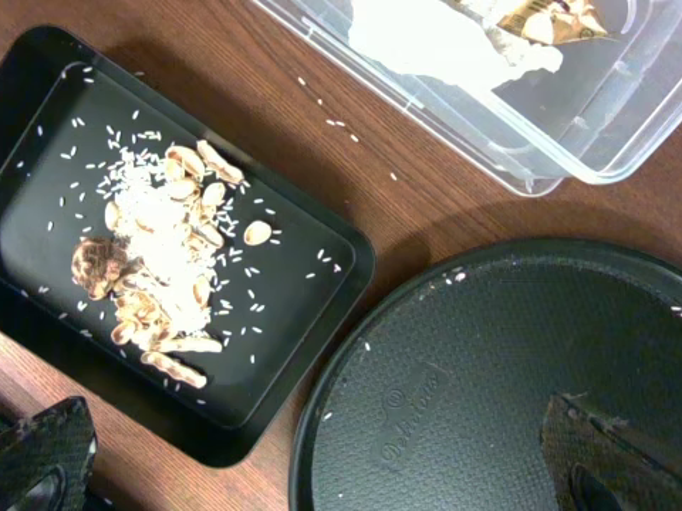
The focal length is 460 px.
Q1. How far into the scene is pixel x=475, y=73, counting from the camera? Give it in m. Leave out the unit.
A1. 0.307

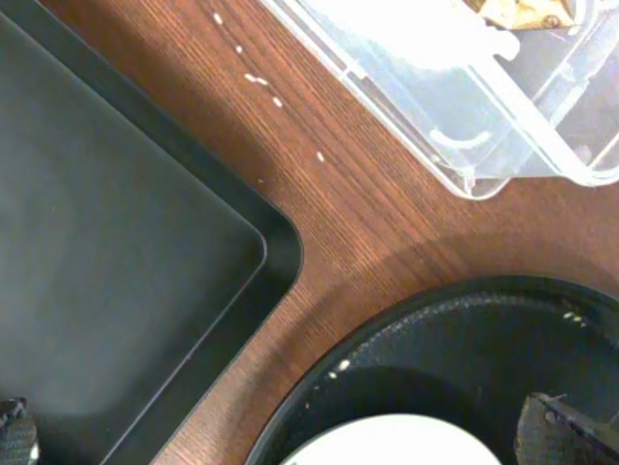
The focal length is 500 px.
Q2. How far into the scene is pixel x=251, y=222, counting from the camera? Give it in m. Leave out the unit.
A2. 0.276

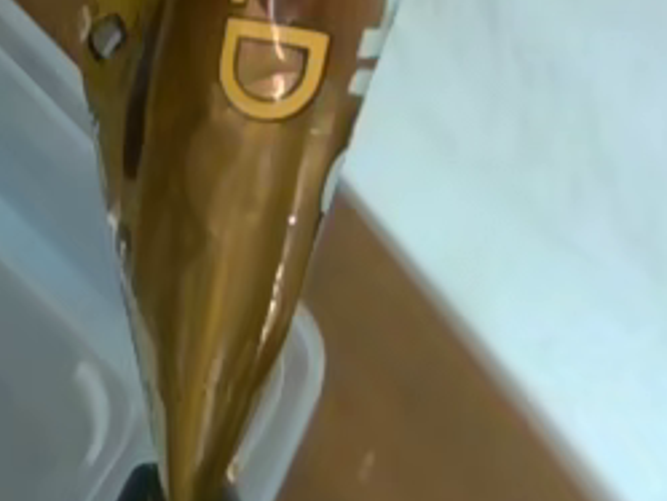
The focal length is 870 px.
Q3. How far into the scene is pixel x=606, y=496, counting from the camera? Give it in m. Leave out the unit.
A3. 0.556

